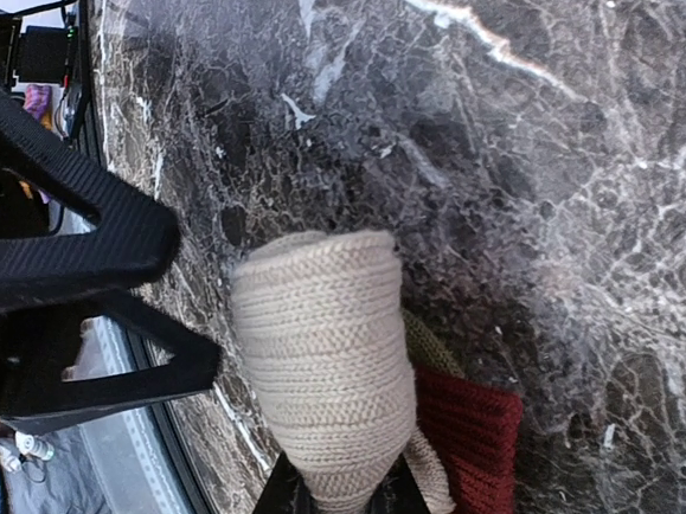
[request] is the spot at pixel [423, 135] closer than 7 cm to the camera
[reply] No.
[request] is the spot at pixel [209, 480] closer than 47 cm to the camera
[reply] Yes.
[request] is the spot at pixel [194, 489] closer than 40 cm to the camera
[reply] Yes.
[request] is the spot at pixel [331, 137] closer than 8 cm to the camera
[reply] No.
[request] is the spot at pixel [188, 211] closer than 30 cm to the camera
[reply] Yes.
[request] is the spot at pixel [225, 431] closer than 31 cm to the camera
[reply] Yes.
